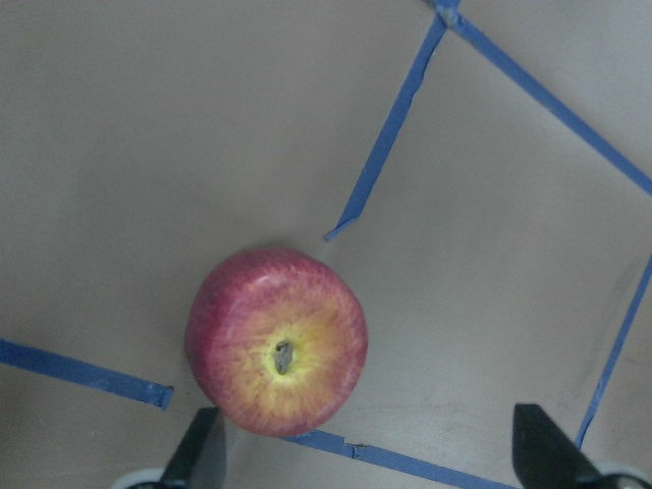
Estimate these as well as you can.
Prompt: the surface at (472,349) vs the surface at (218,418), which is further away
Response: The surface at (472,349)

Prompt: What's the depth to the surface at (522,458), in cm? A rough figure will do.
Response: Roughly 14 centimeters

Prompt: Depth to the surface at (581,414), please. Measure in cm. A rough figure will do.
Response: Roughly 34 centimeters

Prompt: In terms of distance from the camera, does the surface at (69,439) exceed the surface at (584,37)?
Response: No

Prompt: What is the distance between the camera and the surface at (131,247), in cm? A rough figure will do.
Response: Roughly 21 centimeters

Prompt: Between the surface at (69,439) and the surface at (218,418), how far is it, in cm? A rough figure will do.
Response: Roughly 11 centimeters

